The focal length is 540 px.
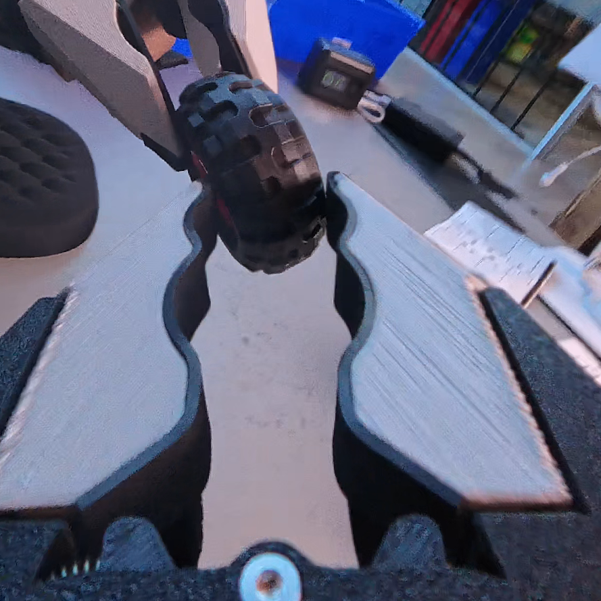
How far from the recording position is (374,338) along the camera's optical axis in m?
0.088

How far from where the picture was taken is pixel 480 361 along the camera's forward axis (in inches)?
3.33

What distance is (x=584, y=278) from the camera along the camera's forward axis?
1.890 feet

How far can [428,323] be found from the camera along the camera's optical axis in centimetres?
9.1

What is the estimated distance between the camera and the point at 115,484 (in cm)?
6.7

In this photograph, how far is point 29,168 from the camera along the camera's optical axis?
278 millimetres

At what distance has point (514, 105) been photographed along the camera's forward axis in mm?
4632

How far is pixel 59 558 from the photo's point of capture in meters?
0.061

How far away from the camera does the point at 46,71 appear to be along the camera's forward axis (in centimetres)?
39.0

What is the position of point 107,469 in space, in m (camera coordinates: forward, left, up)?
(0.068, 0.024, -0.020)

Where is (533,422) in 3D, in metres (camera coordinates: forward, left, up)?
(0.076, -0.031, -0.015)

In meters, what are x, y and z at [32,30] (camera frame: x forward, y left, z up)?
(0.145, 0.077, 0.079)
